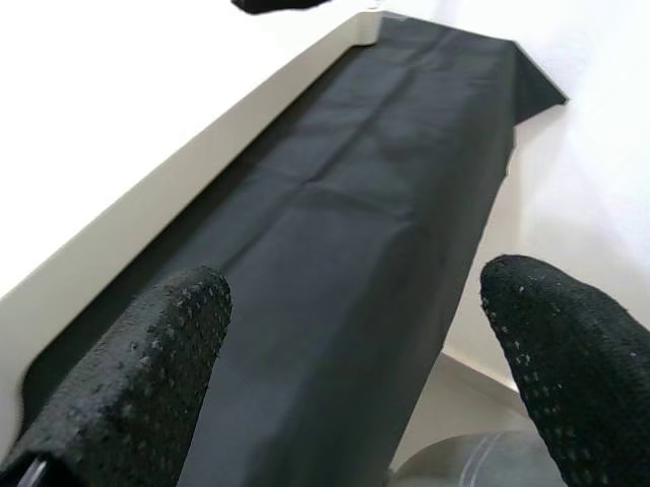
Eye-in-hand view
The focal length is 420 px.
**How far into the scene is the point at (377, 113), counting from the camera? Use cm. A rough figure will do. Say it as you would aloud.**
thirty-eight centimetres

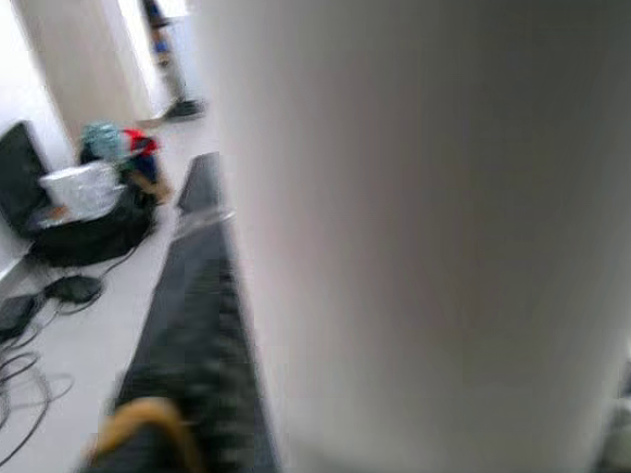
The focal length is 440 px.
**How far into the scene is the point at (474, 268), counting from the camera? Use cm. A rough figure will do. Say it as you would aloud.**
six centimetres

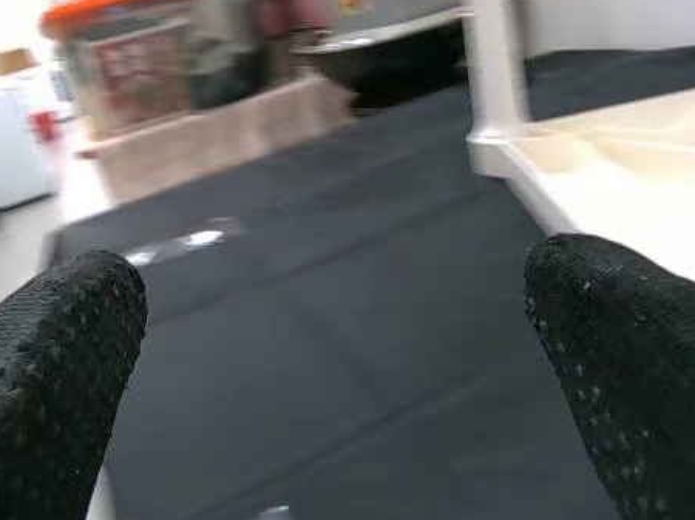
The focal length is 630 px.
**How far into the scene is the point at (254, 391), counting from the camera? Use cm. A rough figure will do. Say it as you would aloud.**
thirty-six centimetres

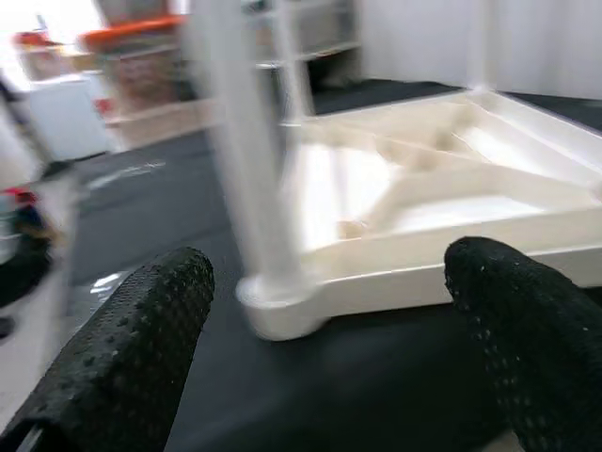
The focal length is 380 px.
**How far into the scene is the point at (323, 326), counting from the camera? Use cm. A rough figure will do. Say it as you would aloud.**
twenty-nine centimetres

